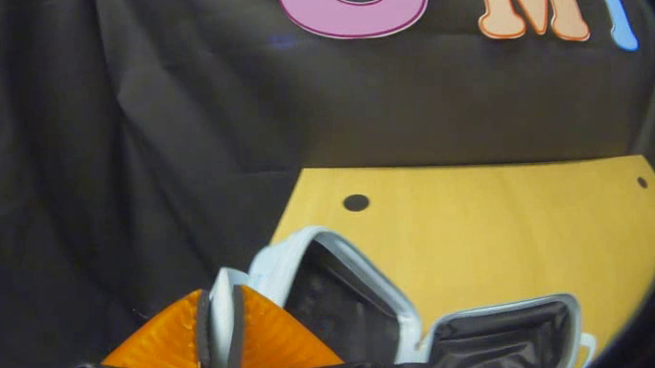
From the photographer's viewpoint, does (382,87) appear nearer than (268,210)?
Yes

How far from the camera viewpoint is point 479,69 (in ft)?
1.734

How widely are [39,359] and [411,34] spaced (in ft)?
3.471

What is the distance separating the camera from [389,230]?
1.777ft

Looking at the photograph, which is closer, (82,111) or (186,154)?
(82,111)

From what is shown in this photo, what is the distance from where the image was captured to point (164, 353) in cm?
7.6

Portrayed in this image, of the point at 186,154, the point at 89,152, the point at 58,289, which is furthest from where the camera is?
the point at 186,154

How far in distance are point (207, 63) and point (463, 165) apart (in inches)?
25.08

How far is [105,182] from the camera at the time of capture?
0.549 metres

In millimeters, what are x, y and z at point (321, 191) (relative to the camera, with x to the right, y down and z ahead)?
(-12, 18, 664)

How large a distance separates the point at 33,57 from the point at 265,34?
0.464 metres

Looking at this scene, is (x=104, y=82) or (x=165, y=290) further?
(x=165, y=290)

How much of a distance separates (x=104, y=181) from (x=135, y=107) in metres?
0.214

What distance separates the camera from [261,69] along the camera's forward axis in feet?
1.884

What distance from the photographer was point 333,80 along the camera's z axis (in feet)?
1.908

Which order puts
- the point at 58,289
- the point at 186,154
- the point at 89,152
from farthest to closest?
the point at 186,154
the point at 89,152
the point at 58,289

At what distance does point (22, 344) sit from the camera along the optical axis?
289 millimetres

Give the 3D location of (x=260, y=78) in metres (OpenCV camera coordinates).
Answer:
(-0.129, -0.249, 0.589)

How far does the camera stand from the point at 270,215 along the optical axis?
836mm

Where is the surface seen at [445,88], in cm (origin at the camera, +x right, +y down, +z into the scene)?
(25.3, -20.4, 56.7)

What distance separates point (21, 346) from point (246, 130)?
75.9 cm

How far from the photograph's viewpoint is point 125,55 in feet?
1.699

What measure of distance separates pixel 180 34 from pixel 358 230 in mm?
574
